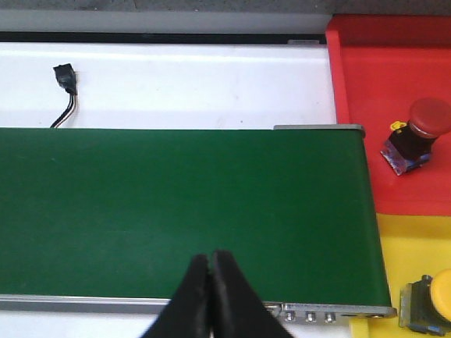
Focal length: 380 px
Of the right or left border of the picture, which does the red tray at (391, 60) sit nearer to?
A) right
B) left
A
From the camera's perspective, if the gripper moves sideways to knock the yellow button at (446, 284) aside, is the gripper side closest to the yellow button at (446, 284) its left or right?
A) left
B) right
B
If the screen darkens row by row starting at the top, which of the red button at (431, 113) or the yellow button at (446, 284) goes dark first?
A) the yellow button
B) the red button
B
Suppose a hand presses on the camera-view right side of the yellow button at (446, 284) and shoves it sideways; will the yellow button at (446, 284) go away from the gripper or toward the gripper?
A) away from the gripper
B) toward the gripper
B
